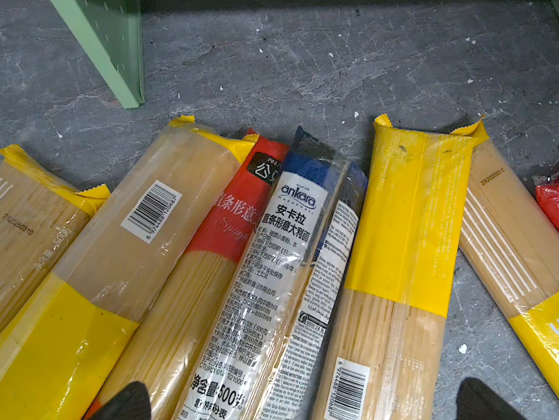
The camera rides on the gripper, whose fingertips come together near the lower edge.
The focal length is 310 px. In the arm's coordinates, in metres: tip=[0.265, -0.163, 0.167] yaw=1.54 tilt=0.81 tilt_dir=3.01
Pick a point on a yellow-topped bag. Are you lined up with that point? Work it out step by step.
Yellow-topped bag: at (22, 397)
Where the gripper would land if lowered vertically: (282, 369)
Gap right in the picture ≈ -0.156 m
Gap up in the picture ≈ -0.013 m
Picture right, in the arm's axes = (cos(yaw), sin(yaw)) = (cos(1.54), sin(1.54)) = (0.031, 1.000)
Picture up, in the arm's axes = (-sin(yaw), cos(yaw)) = (-1.000, 0.031)
Move = gap right × picture right + gap up × picture up = -0.156 × (0.031, 1.000) + (-0.013) × (-1.000, 0.031) = (0.008, -0.156) m
Target = tip + move = (0.265, -0.163) + (0.008, -0.156) = (0.273, -0.319) m
Length of the move = √(0.008² + (-0.156)²) = 0.156 m
Lined up (within 0.02 m)? 0.156 ≥ 0.02, so no
